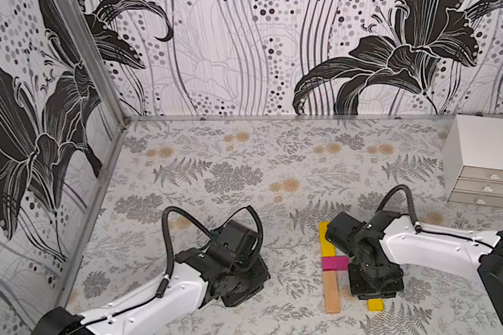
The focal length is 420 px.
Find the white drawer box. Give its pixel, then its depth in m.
(488, 167), 0.922 m
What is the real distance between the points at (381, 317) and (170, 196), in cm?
58.1
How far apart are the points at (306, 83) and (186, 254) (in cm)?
69.0
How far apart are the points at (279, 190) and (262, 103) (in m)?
0.306
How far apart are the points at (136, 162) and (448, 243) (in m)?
0.871
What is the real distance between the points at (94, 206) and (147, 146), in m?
0.209
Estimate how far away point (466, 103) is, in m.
1.247
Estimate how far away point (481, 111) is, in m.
1.271
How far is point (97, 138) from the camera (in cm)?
115.7
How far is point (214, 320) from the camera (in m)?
0.868
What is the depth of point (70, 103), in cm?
102.5
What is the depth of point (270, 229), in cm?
100.2
